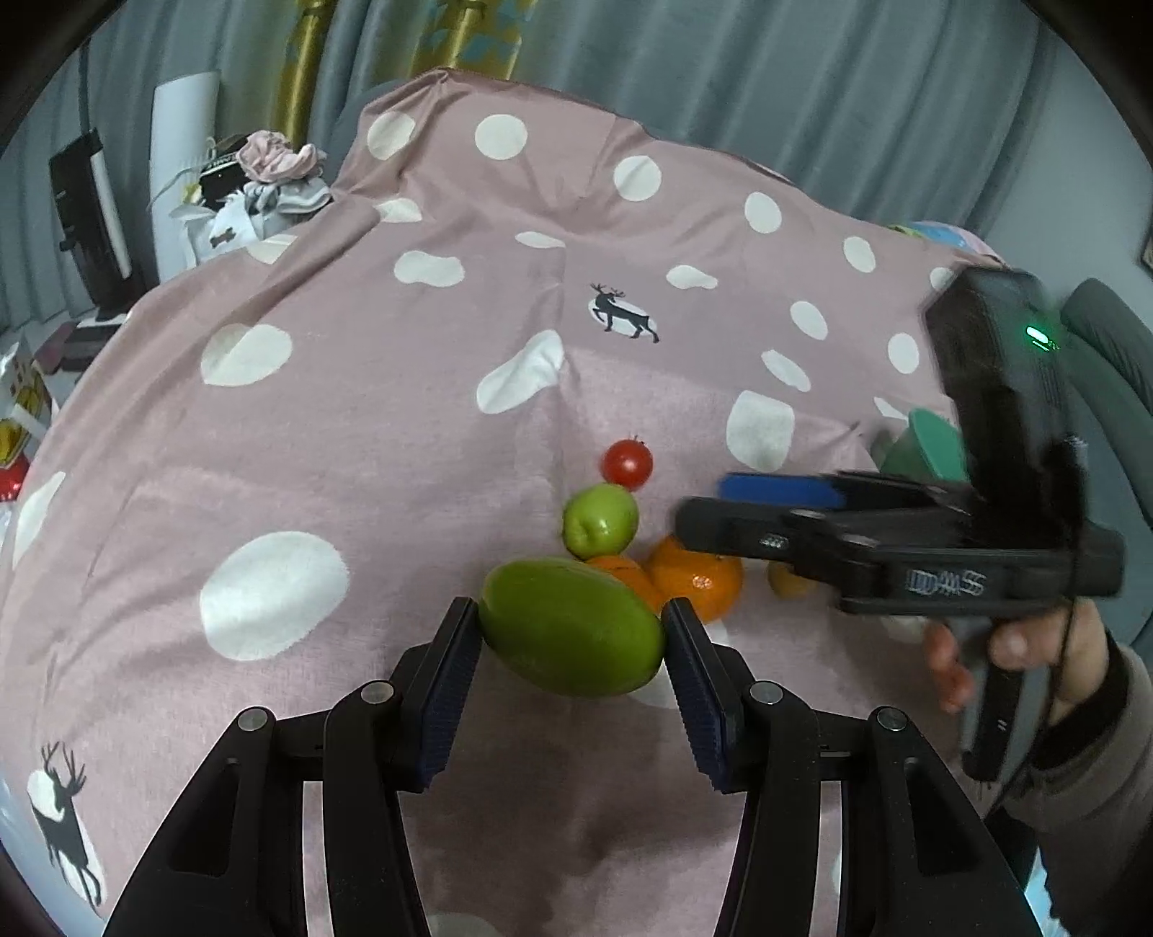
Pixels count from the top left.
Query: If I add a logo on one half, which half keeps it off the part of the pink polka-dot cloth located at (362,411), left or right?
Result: right
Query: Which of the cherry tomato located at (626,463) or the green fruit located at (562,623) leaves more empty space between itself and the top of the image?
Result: the green fruit
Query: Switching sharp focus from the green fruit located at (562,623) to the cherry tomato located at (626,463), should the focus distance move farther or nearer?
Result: farther
